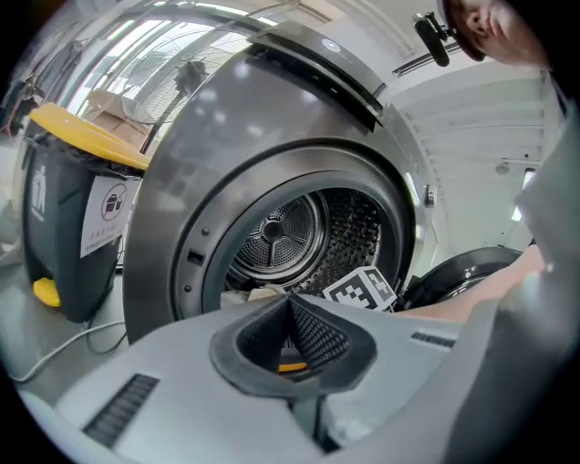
Roughly how far is the point at (322,283) from the point at (305,202) in the actual scene? Tell me briefly.
=> roughly 40.1 centimetres
Judging from the image, how far is the point at (366,189) from the drum @ (290,236)? Tell me briefly.
=> It comes to 51.2 centimetres.
Which is at less depth: the point at (263,237) or the point at (349,276)? Tell me briefly.
=> The point at (349,276).
